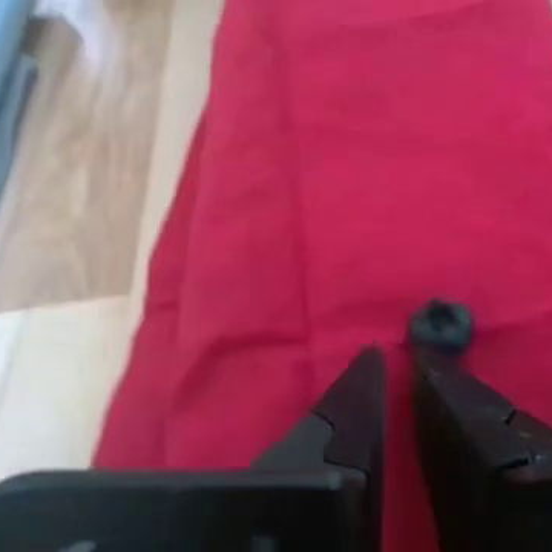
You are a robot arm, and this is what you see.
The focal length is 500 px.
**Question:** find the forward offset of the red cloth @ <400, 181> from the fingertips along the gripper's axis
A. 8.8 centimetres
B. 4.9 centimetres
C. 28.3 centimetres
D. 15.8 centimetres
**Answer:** B. 4.9 centimetres

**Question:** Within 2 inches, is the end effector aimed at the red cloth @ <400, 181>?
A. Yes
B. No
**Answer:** A. Yes

